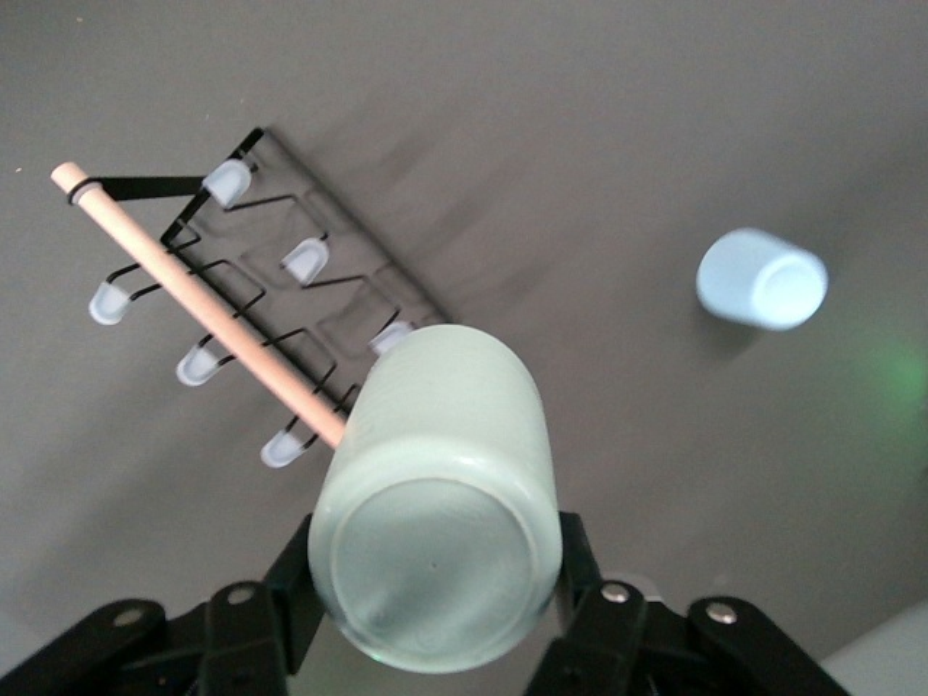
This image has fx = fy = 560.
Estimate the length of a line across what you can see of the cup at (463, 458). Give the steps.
Physical size ≈ 10.3 cm
Opposite edges: (394, 667), (502, 344)
Apparent size = sqrt((502 - 394)^2 + (667 - 344)^2) = 341 px
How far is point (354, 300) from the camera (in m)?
0.490
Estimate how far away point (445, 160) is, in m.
0.460
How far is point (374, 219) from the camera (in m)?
0.472
